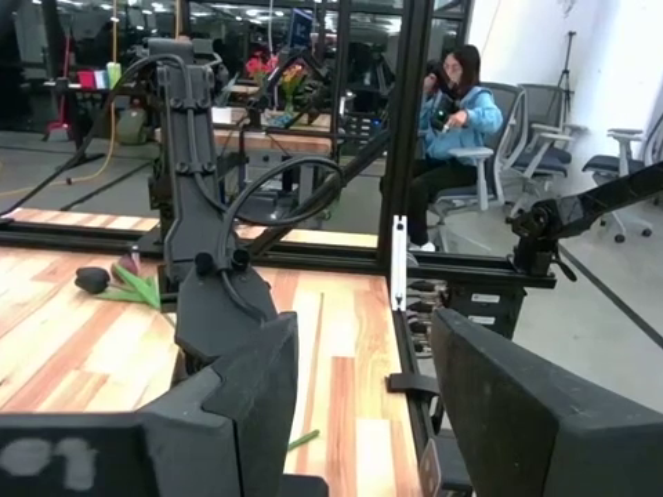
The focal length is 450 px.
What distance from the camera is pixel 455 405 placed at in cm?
9.2

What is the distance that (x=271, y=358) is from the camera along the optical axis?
7.7cm

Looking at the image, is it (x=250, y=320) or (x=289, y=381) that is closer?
(x=289, y=381)

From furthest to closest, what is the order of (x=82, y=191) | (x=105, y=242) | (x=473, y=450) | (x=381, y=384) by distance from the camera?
1. (x=82, y=191)
2. (x=105, y=242)
3. (x=381, y=384)
4. (x=473, y=450)

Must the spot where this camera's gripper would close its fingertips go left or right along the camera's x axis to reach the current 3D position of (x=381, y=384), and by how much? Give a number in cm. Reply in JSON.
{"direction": "right", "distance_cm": 4.6}

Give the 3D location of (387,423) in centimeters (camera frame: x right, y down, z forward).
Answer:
(5.5, 17.3, 44.1)

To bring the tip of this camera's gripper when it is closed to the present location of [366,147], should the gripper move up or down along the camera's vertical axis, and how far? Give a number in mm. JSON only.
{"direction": "up", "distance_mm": 173}

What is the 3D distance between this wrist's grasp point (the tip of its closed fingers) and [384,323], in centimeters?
51.1

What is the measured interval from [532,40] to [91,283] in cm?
455.6

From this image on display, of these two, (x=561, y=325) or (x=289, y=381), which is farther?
(x=561, y=325)

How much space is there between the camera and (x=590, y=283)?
271.6 centimetres

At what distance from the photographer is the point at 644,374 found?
1914 mm

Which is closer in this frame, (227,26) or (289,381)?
(289,381)

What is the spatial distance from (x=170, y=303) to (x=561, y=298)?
8.600 ft

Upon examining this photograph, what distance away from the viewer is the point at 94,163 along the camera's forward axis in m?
4.058

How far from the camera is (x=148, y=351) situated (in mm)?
520

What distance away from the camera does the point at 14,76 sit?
434.3 centimetres

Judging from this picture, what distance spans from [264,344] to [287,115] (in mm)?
2174

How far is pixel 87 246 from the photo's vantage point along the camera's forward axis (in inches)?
29.47

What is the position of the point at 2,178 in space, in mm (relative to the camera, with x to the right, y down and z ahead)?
(-2600, -550, 3481)

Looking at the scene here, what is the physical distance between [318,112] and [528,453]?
2.307 m

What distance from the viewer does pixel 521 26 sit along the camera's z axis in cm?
409.0

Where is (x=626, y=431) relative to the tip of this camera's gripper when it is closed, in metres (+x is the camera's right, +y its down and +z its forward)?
(0.022, 0.000, -0.062)

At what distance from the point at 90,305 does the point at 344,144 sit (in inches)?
67.22

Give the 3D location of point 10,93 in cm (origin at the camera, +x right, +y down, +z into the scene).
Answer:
(-320.4, -155.0, 440.7)

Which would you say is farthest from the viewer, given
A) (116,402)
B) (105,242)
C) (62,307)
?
(105,242)

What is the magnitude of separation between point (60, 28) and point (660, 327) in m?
5.096
